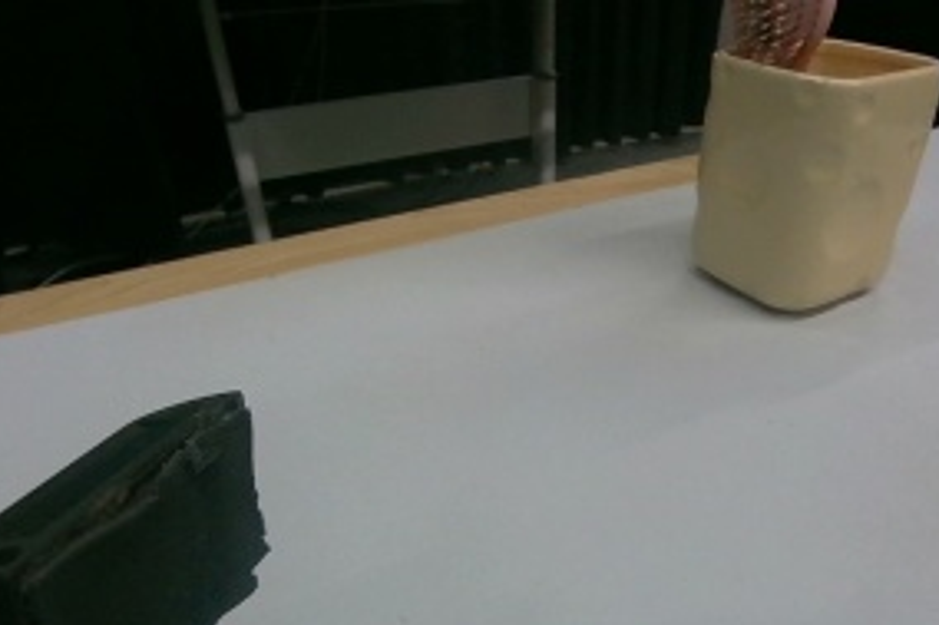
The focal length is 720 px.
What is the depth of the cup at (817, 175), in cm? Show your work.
Actual span ≈ 9.7 cm
Edge pixels: (703, 162), (909, 187)
Span in the image = √((909 − 703)² + (187 − 162)²) = 208 px
Distance from the camera = focal length × actual span ÷ span in the image = 720 × 9.7 ÷ 208 = 33.6 cm
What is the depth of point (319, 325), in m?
0.349
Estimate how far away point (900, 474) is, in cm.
26.2
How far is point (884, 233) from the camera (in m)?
0.348
